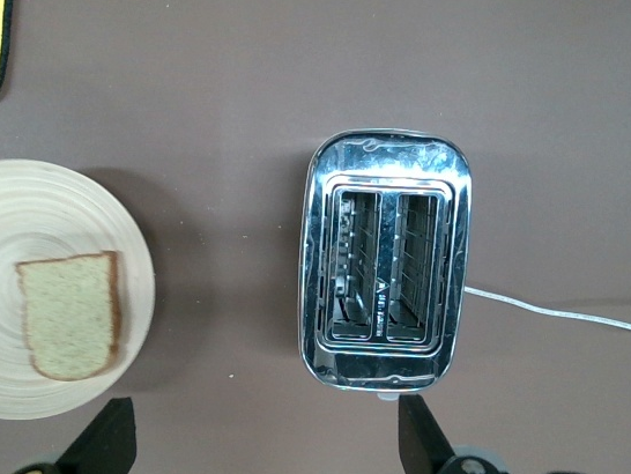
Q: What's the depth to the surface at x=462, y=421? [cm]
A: about 63.0 cm
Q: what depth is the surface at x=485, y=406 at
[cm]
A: about 62.8 cm
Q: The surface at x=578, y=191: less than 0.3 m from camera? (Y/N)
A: N
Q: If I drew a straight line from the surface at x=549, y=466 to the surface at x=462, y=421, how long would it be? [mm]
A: about 145 mm
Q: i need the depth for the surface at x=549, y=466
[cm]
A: about 64.3 cm
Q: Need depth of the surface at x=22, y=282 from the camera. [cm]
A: about 55.4 cm
